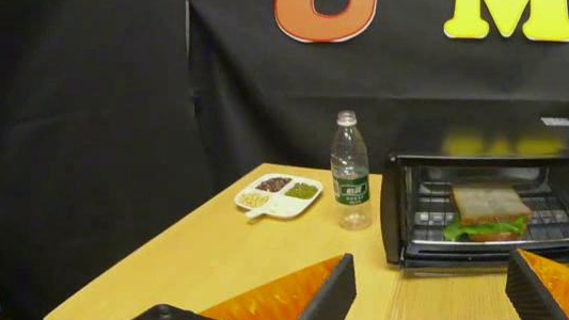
Compute the norm of the vector from the table near [206, 244] to the sandwich near [490, 211]. About 43.8 cm, straight-line.
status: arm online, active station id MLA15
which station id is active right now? the active station id is MLA15.
Is the surface at [300, 51] nearer than 200 cm to the camera or not? yes
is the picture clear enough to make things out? yes, it's bright enough and the main objects are easy to make out, though it's a little soft.
Does the gap between the lens and the sandwich near [490, 211] exceed 20 cm? yes
If you measured from the camera, how much farther would the surface at [252, 207] be than the table near [206, 244]? Looks like 10.0 cm.
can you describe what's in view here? a light wooden table holds a white divided plate with beans or grains, a clear plastic bottle with a green label, and an open toaster oven with a sandwich inside. black cloth hangs behind it with parts of big orange and yellow letters on it. dark gripper fingers with orange parts poke in at the bottom.
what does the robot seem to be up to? it looks like a food task with the sandwich and the toaster oven, though the exact step isn't clear.
